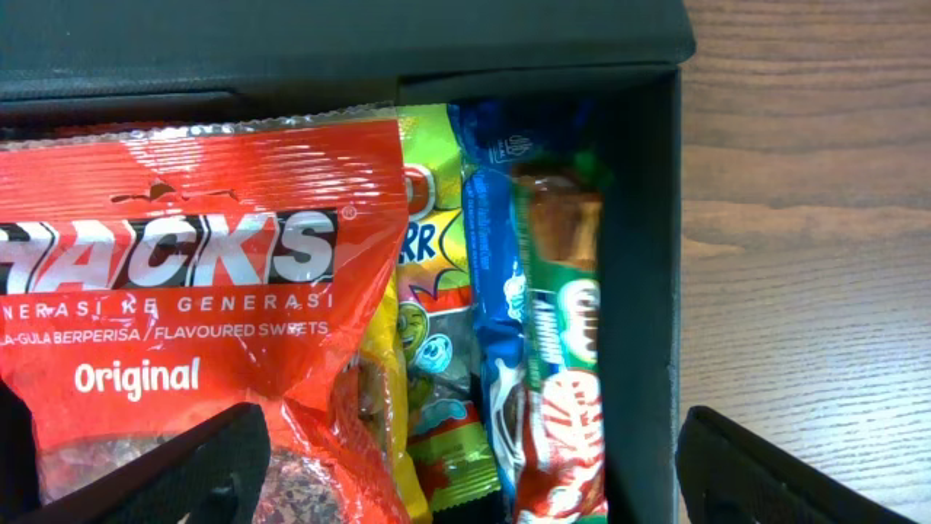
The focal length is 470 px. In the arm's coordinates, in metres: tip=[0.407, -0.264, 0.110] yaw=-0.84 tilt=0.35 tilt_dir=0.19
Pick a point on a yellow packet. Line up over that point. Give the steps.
Yellow packet: pixel (383, 379)
Spot straight below the gripper: (423, 316)
Offset right in the image ≈ -0.015 m
Offset up in the image ≈ -0.016 m
Image right, in the arm's axes = (cos(yaw), sin(yaw)) = (cos(-0.84), sin(-0.84)) = (0.667, -0.745)
Image up, in the arm's axes = (-sin(yaw), cos(yaw)) = (0.745, 0.667)
Move = offset right · image right + offset up · image up = -0.015 · (0.667, -0.745) + (-0.016) · (0.745, 0.667) = (-0.022, 0.001) m
New position = tip + move = (0.407, -0.264) + (-0.022, 0.001) = (0.385, -0.263) m
Distance to move = √((-0.022)² + 0.001²) = 0.022 m
Lined up already (within 0.02 m)? 0.022 ≥ 0.02, so no
